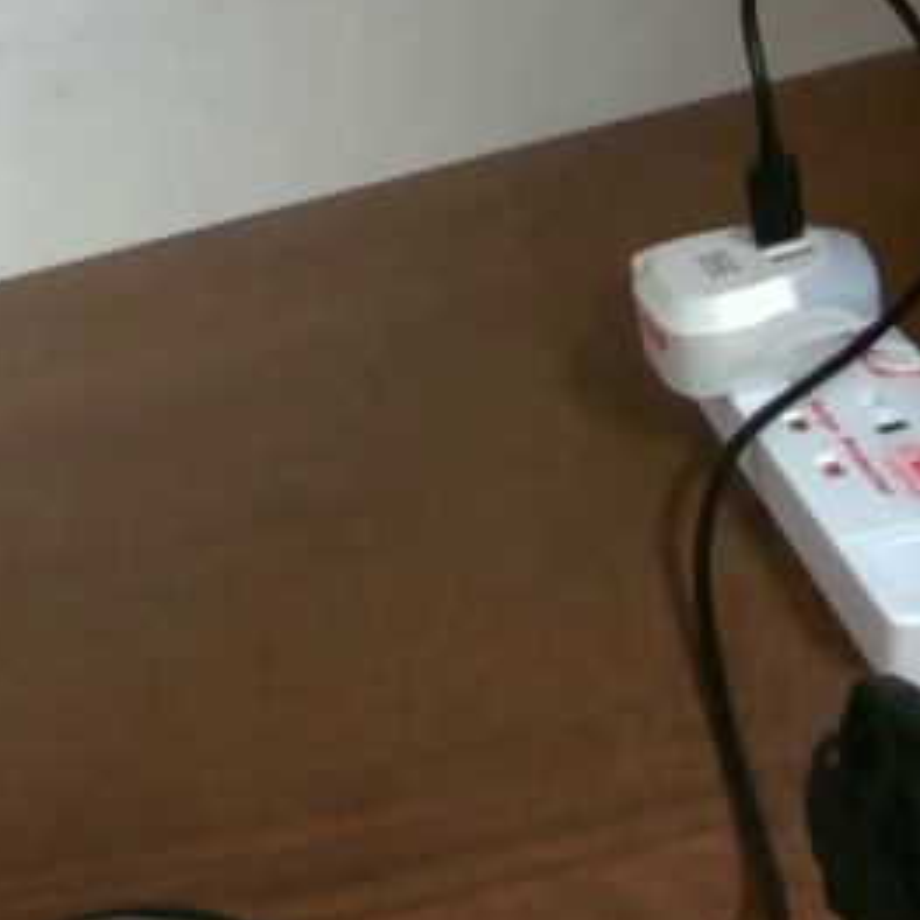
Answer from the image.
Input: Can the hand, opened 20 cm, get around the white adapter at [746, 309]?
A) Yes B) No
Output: A) Yes
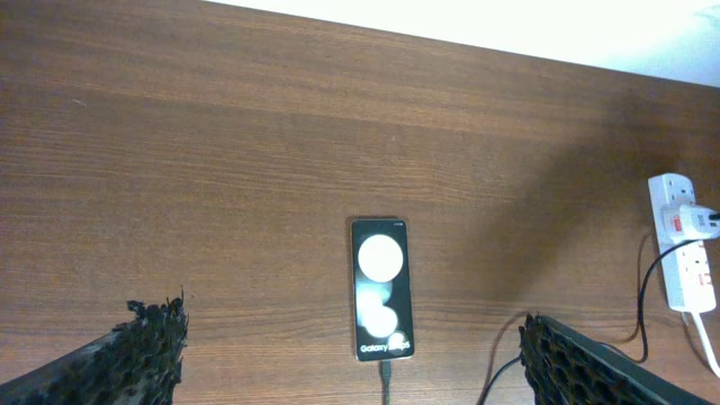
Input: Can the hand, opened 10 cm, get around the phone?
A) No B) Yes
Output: B) Yes
